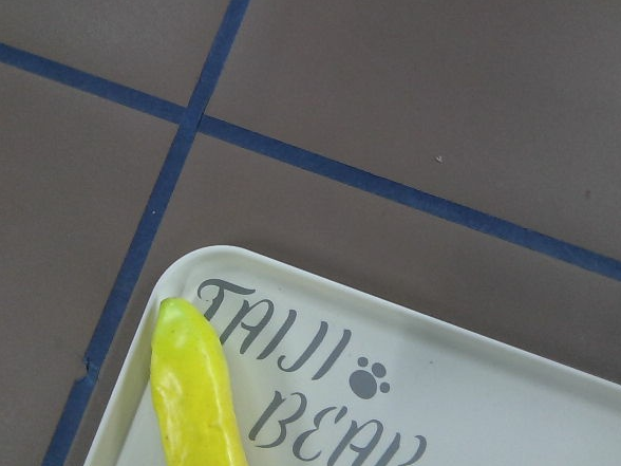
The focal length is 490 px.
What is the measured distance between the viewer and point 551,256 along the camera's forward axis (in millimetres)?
249

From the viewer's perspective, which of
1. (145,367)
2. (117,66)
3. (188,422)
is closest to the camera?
(188,422)

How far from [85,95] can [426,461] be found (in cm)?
25.0

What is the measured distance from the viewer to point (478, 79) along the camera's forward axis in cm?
26.0

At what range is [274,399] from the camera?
236mm

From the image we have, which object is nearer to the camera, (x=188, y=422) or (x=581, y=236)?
(x=188, y=422)

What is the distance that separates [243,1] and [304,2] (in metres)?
0.033

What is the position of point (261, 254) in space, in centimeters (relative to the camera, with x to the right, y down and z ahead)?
(-2.5, 1.1, 24.5)

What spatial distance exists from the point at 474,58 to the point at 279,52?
0.103 metres

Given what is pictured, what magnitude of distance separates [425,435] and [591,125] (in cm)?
18.0

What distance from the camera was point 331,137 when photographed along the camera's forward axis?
25.4 cm

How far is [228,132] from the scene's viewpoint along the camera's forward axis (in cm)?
25.3

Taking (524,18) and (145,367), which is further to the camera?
(524,18)

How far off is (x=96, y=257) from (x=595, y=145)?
261 millimetres

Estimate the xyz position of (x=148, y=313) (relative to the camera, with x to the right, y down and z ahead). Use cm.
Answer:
(-7.6, 3.7, 22.8)

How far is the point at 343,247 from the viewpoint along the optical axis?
24.7 centimetres

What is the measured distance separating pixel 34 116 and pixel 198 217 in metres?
0.101

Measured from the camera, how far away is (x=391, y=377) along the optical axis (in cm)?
23.9

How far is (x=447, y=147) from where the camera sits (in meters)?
0.255

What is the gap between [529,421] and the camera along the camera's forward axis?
237 mm

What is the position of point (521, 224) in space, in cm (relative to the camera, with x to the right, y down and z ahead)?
(10.7, -0.4, 25.1)

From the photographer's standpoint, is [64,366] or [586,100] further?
[586,100]

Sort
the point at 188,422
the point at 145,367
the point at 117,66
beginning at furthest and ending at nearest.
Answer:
1. the point at 117,66
2. the point at 145,367
3. the point at 188,422
